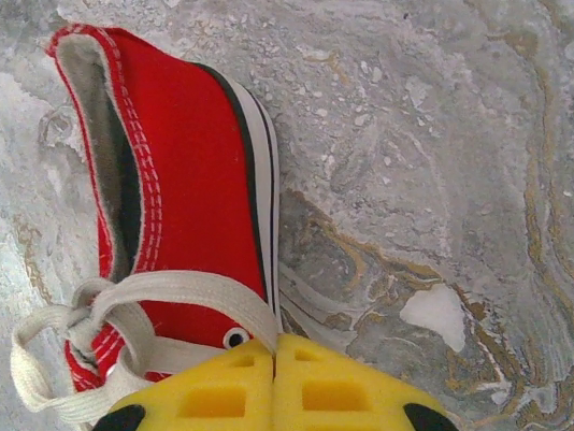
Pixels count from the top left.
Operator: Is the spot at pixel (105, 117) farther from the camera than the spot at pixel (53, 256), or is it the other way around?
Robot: the spot at pixel (53, 256)
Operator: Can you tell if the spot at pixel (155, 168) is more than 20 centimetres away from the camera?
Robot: no
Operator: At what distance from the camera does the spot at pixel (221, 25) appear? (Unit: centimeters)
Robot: 18 centimetres
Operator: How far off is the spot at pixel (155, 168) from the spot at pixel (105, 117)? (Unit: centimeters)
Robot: 2 centimetres
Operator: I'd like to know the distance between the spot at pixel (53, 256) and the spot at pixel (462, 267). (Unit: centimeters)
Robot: 20 centimetres
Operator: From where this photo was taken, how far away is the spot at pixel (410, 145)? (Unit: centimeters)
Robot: 15 centimetres
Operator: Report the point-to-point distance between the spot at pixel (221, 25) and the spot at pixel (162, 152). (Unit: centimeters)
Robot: 9 centimetres
